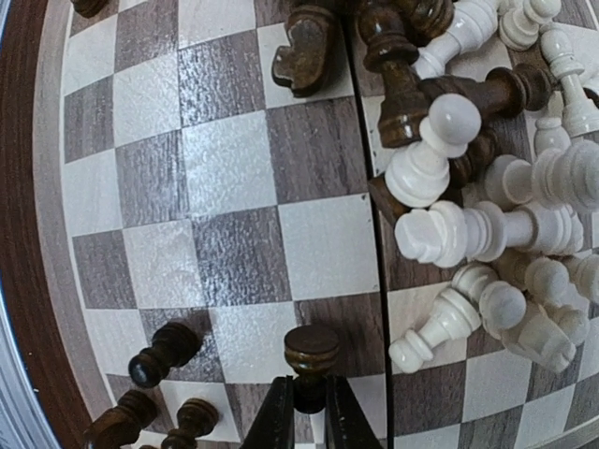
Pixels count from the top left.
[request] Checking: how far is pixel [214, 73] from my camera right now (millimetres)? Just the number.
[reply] 96
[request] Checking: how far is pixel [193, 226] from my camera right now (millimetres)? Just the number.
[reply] 101
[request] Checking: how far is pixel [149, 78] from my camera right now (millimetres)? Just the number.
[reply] 99
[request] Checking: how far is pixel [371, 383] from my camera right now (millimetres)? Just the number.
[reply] 99
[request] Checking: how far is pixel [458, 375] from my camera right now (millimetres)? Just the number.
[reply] 96
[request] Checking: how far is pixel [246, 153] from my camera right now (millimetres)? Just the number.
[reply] 97
